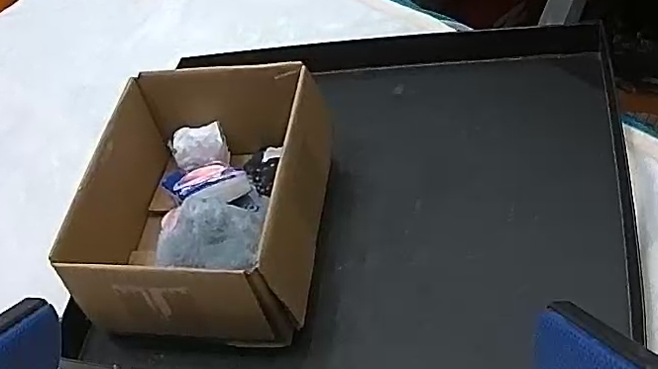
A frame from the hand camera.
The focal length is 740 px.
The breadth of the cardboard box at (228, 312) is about 17.6 cm.
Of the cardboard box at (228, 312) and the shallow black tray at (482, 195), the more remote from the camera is the shallow black tray.
